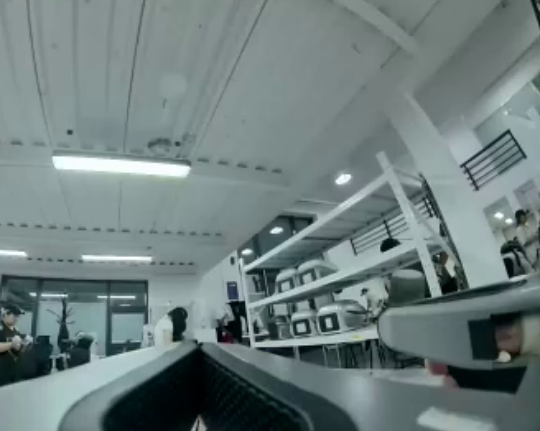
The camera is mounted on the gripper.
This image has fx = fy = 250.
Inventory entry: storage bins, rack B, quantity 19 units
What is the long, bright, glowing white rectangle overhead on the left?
A ceiling light
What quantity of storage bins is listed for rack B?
The entry lists 19 units.
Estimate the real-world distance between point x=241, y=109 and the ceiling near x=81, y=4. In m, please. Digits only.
1.5
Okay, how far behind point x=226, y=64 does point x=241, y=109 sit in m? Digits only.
0.4
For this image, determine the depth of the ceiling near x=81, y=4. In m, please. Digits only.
0.9
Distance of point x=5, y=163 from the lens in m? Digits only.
1.4
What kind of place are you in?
A workshop or lab-like indoor space
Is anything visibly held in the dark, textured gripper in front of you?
Nothing that can be seen
